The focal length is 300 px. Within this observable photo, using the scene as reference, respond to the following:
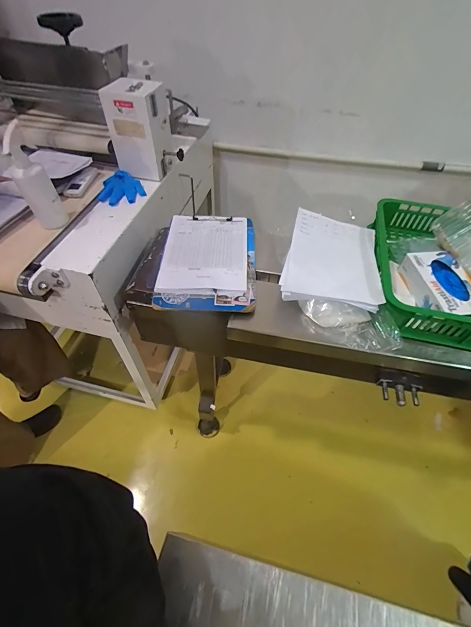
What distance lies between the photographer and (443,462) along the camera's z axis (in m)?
1.311

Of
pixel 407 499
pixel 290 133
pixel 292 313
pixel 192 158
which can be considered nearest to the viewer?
pixel 292 313

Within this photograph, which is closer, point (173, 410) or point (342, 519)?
point (342, 519)

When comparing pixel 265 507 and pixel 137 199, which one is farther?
pixel 265 507

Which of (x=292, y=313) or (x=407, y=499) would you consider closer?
(x=292, y=313)

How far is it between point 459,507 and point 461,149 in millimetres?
1566

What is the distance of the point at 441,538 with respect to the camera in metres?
1.151

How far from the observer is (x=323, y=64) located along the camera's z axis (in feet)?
4.177

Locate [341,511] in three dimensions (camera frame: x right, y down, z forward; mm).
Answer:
(433, 810, 1224)

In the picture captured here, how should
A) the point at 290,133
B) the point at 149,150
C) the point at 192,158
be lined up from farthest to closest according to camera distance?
1. the point at 290,133
2. the point at 192,158
3. the point at 149,150

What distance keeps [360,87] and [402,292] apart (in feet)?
3.777

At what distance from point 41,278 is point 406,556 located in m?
1.472

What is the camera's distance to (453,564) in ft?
3.344

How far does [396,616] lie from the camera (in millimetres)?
427

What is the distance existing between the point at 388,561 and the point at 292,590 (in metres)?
0.927

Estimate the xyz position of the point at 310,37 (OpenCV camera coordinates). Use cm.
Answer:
(30.2, -110.5, 119.6)

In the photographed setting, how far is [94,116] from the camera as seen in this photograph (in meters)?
0.834

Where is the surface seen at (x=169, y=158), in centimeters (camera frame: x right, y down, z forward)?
(-19.8, -46.8, 90.1)

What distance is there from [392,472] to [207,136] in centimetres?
162.7

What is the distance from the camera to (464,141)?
1379 mm

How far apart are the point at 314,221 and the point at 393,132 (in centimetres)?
106.2

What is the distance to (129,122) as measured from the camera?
2.438 feet

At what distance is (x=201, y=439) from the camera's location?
4.466 ft
